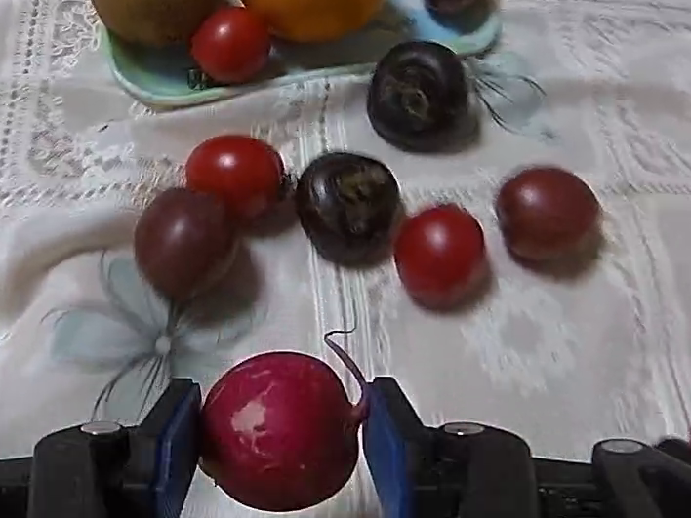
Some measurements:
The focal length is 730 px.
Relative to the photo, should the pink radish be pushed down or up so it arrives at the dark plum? up
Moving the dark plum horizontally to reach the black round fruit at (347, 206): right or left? right
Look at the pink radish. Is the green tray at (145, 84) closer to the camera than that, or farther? farther
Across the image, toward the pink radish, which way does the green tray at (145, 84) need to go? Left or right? right
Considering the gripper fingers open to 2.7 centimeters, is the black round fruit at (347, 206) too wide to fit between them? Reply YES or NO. YES
